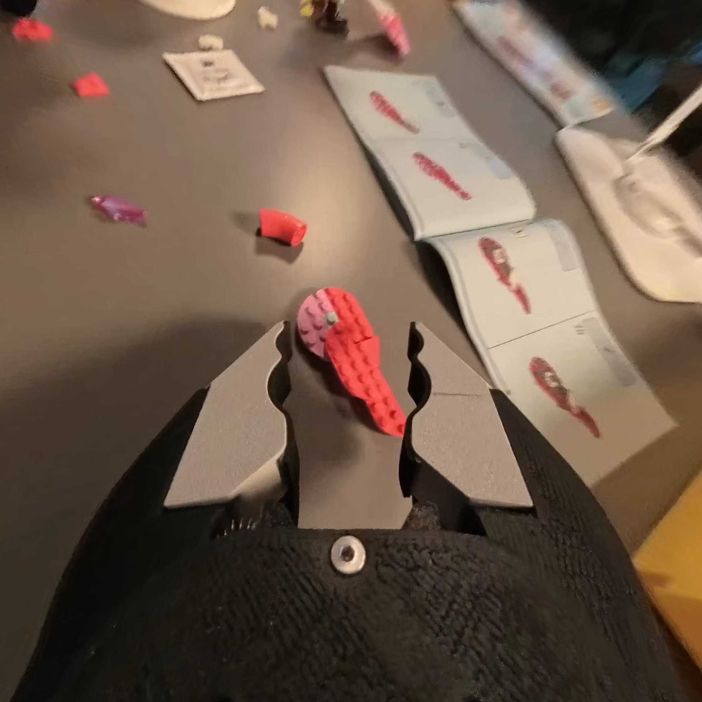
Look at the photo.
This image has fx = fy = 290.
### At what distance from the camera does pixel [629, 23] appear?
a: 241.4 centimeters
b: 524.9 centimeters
a

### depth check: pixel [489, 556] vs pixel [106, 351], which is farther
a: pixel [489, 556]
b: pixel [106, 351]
b

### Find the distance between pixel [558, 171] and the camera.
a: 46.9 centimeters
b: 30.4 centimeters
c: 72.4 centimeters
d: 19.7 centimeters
b

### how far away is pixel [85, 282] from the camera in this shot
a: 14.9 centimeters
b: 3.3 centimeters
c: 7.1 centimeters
a

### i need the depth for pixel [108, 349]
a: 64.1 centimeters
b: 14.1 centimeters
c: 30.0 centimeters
b

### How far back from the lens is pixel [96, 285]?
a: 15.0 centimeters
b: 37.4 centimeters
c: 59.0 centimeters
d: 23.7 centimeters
a

